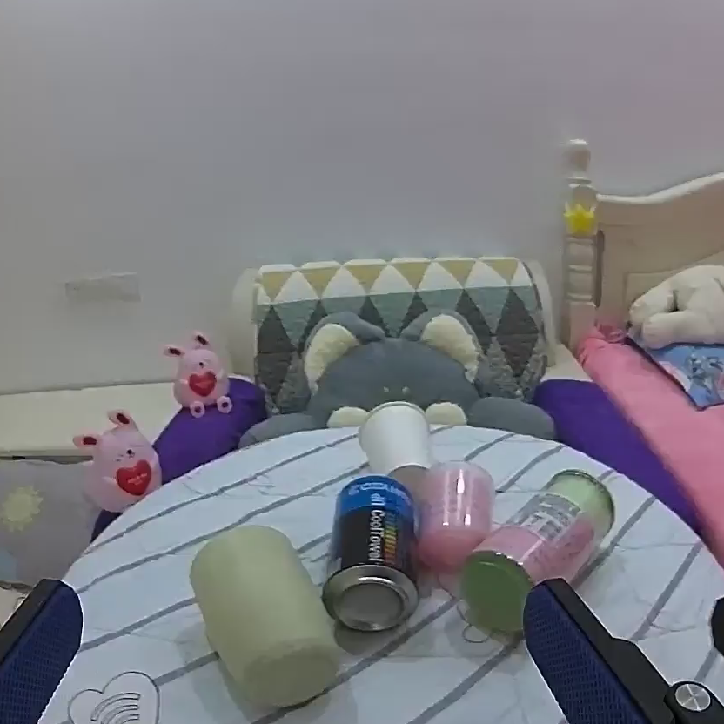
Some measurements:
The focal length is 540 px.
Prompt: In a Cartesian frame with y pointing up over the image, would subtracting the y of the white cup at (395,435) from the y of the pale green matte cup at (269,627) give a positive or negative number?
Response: negative

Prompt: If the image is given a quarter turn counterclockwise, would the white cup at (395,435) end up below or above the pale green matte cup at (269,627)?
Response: above

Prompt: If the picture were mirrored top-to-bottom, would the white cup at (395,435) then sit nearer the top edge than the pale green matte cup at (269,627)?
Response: no

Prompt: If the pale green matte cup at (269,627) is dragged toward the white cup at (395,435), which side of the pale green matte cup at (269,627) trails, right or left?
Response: left

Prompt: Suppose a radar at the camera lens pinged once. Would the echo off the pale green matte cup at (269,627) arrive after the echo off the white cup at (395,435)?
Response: no

